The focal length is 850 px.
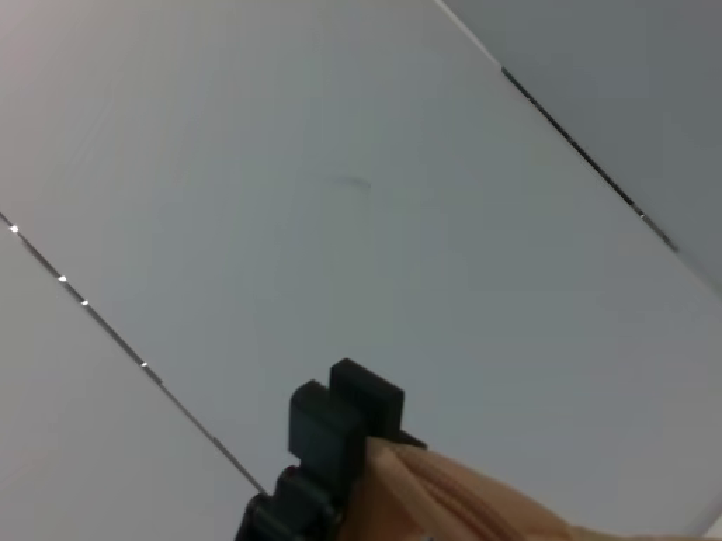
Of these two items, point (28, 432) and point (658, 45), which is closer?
point (658, 45)

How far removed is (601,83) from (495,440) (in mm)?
325

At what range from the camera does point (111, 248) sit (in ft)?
2.493

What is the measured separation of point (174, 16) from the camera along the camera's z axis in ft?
2.600

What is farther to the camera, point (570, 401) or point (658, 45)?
point (570, 401)

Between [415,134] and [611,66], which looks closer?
[611,66]

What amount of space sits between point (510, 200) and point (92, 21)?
414mm

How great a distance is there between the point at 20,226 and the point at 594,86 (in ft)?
1.682

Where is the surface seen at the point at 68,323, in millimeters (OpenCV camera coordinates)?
(-250, 46, 749)

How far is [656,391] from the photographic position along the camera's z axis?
2.508 ft

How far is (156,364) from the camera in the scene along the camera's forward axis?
74.8cm

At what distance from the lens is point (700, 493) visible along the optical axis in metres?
0.752

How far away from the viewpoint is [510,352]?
0.764 metres

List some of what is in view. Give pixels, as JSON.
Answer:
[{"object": "khaki fabric", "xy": [506, 530]}]

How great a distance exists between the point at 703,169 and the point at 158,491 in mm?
531

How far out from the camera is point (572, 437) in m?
0.756

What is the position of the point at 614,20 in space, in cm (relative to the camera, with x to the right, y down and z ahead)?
(20.2, -19.9, 66.9)

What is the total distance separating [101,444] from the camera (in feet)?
2.415
